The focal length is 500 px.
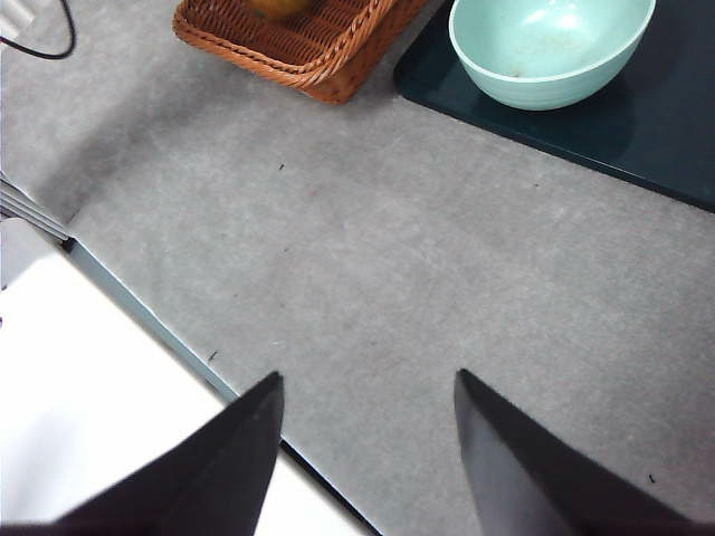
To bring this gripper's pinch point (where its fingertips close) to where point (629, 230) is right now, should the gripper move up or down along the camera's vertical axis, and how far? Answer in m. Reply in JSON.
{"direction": "up", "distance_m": 0.051}

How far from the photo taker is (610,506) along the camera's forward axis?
0.225ft

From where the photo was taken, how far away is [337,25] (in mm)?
447

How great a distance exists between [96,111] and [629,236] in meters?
0.508

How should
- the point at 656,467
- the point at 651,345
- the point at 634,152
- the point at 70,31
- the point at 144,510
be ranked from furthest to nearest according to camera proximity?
the point at 70,31, the point at 634,152, the point at 651,345, the point at 656,467, the point at 144,510

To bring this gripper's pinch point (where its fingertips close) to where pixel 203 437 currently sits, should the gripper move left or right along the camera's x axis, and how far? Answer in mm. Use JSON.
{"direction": "left", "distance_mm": 30}

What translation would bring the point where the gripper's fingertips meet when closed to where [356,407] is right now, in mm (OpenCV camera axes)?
(-7, 57, 186)

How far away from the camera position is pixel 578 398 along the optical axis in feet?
0.893

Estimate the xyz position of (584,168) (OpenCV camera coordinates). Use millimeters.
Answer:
(140, -63, 325)

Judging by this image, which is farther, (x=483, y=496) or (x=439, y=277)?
(x=439, y=277)

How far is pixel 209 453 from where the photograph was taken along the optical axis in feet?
0.275

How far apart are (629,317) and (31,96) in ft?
2.113

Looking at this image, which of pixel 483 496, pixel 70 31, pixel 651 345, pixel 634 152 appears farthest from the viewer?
pixel 70 31

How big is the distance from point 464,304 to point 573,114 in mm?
151

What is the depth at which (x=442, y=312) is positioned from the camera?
1.035ft

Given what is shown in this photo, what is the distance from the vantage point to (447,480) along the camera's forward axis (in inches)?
10.88

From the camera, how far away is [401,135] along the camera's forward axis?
1.256 feet

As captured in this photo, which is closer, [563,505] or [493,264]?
[563,505]

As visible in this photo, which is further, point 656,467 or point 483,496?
point 656,467

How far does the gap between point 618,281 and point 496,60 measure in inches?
7.08

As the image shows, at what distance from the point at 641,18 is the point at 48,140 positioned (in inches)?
21.49

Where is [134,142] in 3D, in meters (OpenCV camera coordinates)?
(-0.221, -0.118, 0.482)

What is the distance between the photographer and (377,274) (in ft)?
1.118

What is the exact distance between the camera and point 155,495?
73mm

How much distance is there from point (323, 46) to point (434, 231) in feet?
0.702

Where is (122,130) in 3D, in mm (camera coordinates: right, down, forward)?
(-239, -134, 497)

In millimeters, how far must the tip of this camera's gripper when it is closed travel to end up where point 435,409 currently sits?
183
